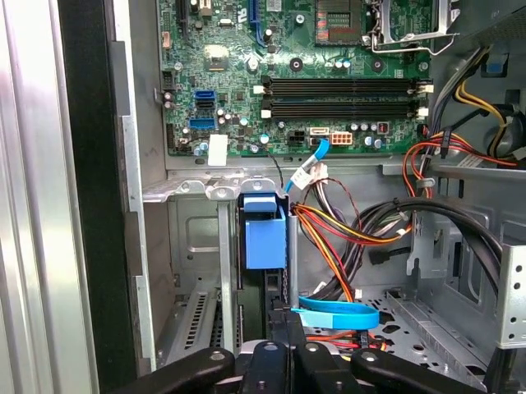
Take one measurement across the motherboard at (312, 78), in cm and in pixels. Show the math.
Actual size ≈ 23.9 cm
Edges: (161, 78), (427, 78)
Size in pixels = 427 - 161 = 266 px
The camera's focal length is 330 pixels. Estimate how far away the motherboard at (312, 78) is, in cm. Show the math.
Depth = focal length · actual size / size in pixels = 330 · 23.9 / 266 = 29.7 cm
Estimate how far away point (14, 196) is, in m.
0.139
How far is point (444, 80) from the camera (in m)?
0.314
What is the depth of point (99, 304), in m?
0.155
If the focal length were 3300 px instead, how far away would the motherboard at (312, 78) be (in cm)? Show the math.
Depth = focal length · actual size / size in pixels = 3300 · 23.9 / 266 = 296.5 cm
